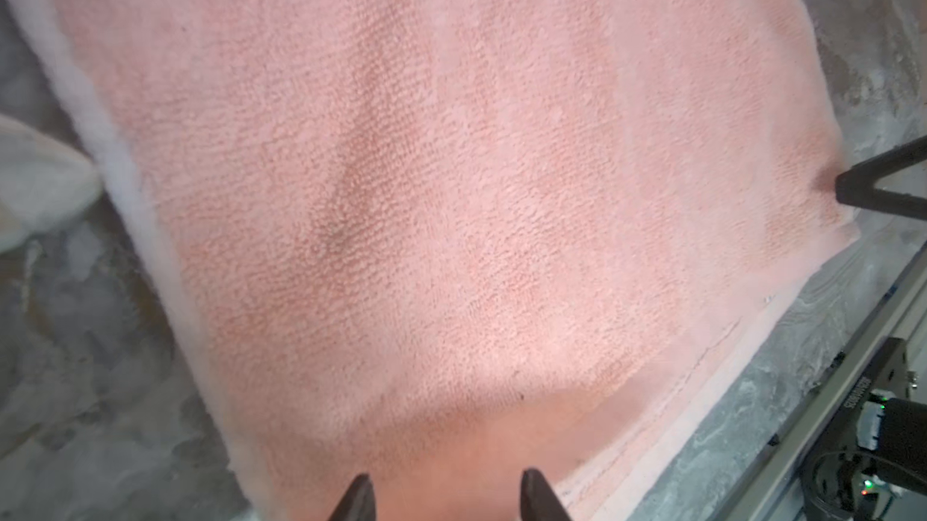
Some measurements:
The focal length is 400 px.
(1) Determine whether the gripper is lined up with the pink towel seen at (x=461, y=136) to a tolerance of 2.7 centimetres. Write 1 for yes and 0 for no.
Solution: 0
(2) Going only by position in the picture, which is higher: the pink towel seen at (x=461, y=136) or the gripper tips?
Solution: In the picture, the pink towel seen at (x=461, y=136) appears higher than the gripper tips.
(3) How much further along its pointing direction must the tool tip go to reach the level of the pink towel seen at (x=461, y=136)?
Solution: Roughly 2.6 inches ahead of the tips.
